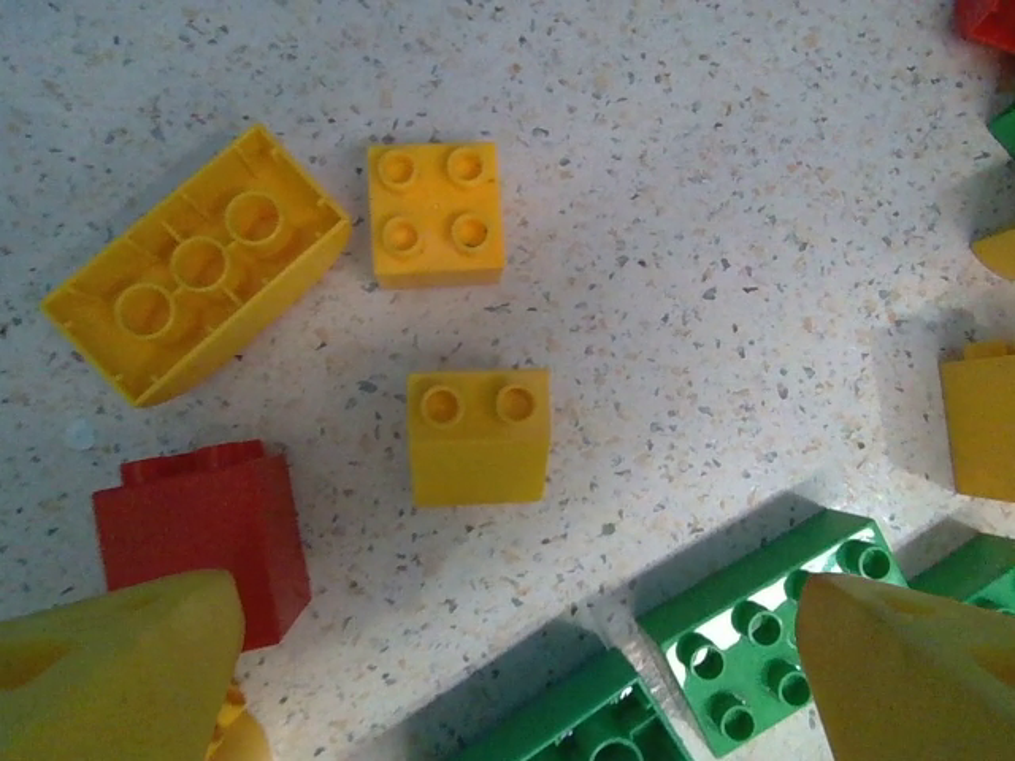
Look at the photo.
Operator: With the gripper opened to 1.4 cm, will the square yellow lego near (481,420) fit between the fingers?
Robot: No.
